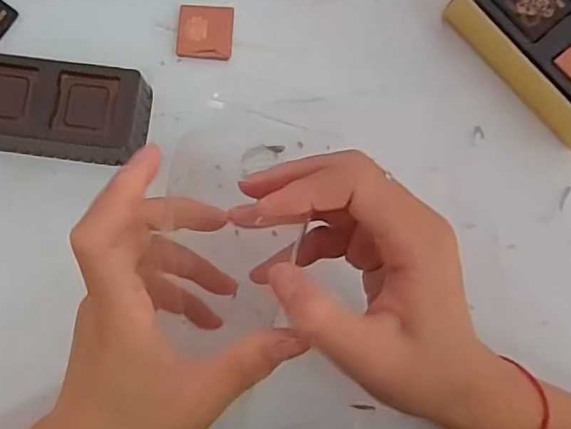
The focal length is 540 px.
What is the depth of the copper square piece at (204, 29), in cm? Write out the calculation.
Opposite edges: (176, 32), (233, 32)
Physical span: about 3.6 cm
Span in pixels = 233 - 176 = 57 px
Distance = focal length * physical span / span in pixels = 540 * 3.6 / 57 = 34.1 cm
